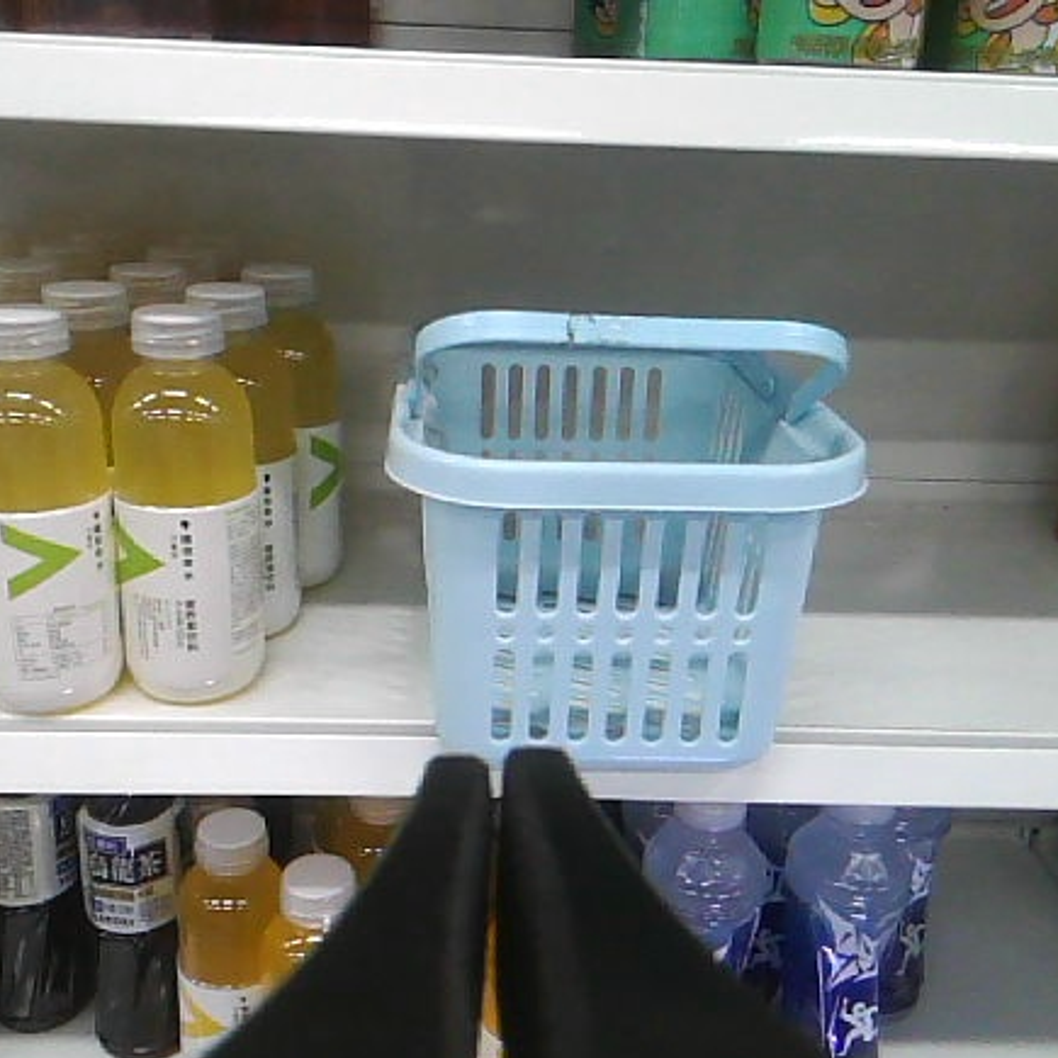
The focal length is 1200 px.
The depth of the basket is 20 inches.
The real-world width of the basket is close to 6 inches.
